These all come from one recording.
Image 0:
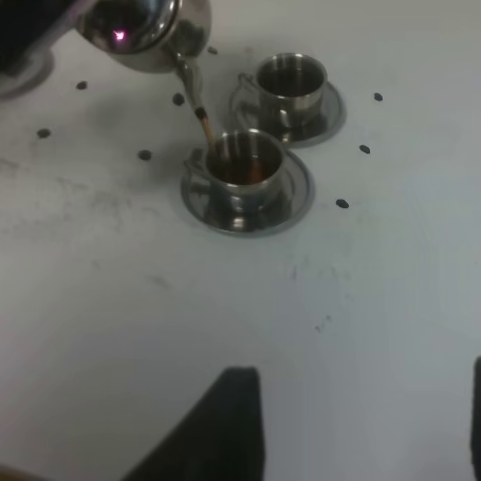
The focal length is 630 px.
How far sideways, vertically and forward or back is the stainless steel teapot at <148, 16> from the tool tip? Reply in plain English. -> The arm brings its fingertips to the stainless steel teapot at <148, 16> by translating the gripper 10.7 centimeters to the left, 4.8 centimeters up and 27.5 centimeters forward.
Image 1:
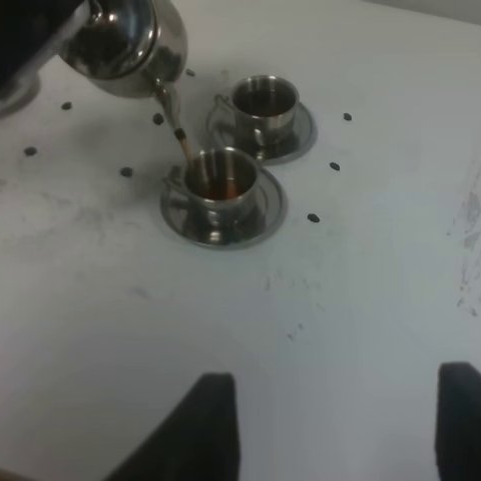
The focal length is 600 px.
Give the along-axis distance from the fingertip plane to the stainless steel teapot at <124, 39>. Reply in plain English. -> The approach depth from the fingertips to the stainless steel teapot at <124, 39> is about 27.5 centimeters.
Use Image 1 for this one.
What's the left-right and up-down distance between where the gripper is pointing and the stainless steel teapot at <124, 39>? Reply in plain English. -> To line the gripper up with the stainless steel teapot at <124, 39>, it should move 11.0 centimeters to the left and 4.9 centimeters up.
